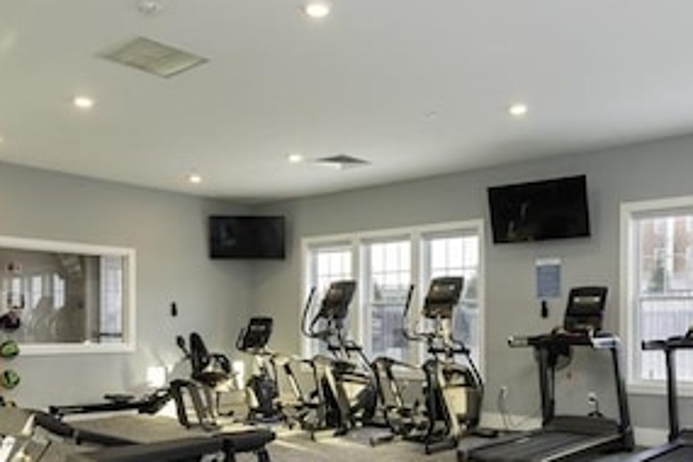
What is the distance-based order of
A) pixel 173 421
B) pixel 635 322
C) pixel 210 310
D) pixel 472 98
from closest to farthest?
pixel 472 98 → pixel 635 322 → pixel 173 421 → pixel 210 310

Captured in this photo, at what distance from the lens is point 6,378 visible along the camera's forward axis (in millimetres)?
7765

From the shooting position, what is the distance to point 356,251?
366 inches

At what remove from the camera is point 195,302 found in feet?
32.0

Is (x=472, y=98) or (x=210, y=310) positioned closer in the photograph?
(x=472, y=98)

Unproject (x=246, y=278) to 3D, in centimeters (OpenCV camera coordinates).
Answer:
(-145, 73, 1041)

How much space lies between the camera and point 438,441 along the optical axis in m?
6.67

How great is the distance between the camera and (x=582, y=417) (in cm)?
668

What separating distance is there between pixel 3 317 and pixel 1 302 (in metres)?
0.30

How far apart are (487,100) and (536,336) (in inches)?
95.8

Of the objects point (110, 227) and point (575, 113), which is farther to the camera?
point (110, 227)

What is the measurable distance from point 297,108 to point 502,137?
2067mm

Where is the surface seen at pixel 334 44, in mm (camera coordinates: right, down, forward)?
(-67, -1144, 4647)

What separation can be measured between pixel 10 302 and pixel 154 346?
1785 mm

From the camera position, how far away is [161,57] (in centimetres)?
492

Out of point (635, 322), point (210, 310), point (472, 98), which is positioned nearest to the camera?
point (472, 98)

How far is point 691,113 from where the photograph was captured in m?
5.98

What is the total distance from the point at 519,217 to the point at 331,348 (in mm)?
2519

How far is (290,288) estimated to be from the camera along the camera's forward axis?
9.98m

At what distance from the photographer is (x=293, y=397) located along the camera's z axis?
9.68 metres

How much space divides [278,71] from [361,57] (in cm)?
63

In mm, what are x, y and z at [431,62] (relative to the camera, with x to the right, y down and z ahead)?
(585, -1114, 4941)

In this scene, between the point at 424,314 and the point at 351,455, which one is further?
the point at 424,314
